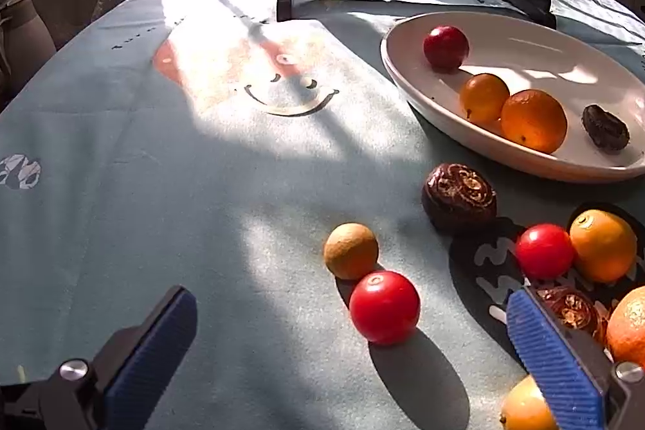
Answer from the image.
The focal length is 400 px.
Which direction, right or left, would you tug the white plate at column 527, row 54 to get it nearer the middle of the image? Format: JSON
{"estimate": "left"}
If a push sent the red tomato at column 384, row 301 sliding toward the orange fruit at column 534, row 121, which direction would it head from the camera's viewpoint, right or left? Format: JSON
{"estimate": "right"}
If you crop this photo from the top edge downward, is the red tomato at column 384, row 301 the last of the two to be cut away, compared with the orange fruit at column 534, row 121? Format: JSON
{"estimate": "yes"}
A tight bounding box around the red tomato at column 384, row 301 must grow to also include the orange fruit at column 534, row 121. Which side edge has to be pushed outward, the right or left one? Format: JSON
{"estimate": "right"}
